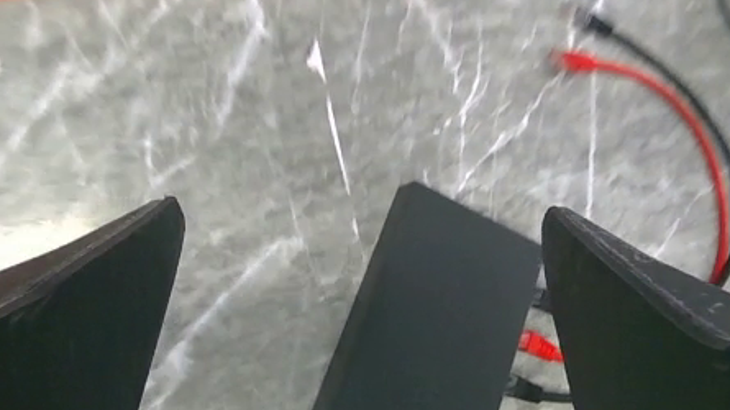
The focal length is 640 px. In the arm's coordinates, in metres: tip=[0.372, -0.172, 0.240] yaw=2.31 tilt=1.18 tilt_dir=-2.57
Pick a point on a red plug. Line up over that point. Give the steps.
Red plug: at (530, 343)
Spot straight below the gripper: (216, 274)
Error right in the image ~ 0.194 m
Error up in the image ~ -0.036 m
Image right, in the arm's axes = (cos(yaw), sin(yaw)) = (cos(2.31), sin(2.31)) = (-0.674, 0.739)
Image up, in the arm's axes = (-sin(yaw), cos(yaw)) = (-0.739, -0.674)
Move = error right * image right + error up * image up = 0.194 * (-0.674, 0.739) + (-0.036) * (-0.739, -0.674) = (-0.104, 0.168) m
Target = tip + move = (0.372, -0.172) + (-0.104, 0.168) = (0.268, -0.004) m
Distance to move = sqrt((-0.104)**2 + 0.168**2) = 0.198 m
Lined up to begin with (within 0.02 m)? 0.198 >= 0.02, so no
